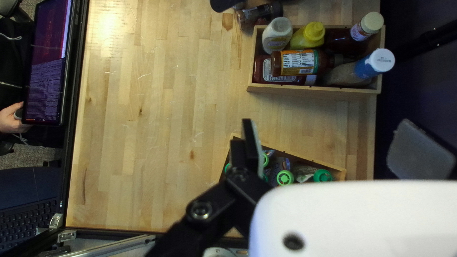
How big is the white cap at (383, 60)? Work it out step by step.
True span ≈ 4.3 cm
Endpoints: (372, 52), (392, 68)
Span in pixels = sqrt((392 - 372)^2 + (68 - 52)^2) = 26 px
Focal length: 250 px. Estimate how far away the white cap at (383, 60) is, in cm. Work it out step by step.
Depth = focal length * true span / span in pixels = 250 * 4.3 / 26 = 41.3 cm
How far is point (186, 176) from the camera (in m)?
0.633
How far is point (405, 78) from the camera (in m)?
0.772
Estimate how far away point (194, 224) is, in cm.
9.9
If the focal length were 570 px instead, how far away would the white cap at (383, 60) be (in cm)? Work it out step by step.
Depth = focal length * true span / span in pixels = 570 * 4.3 / 26 = 94.3 cm
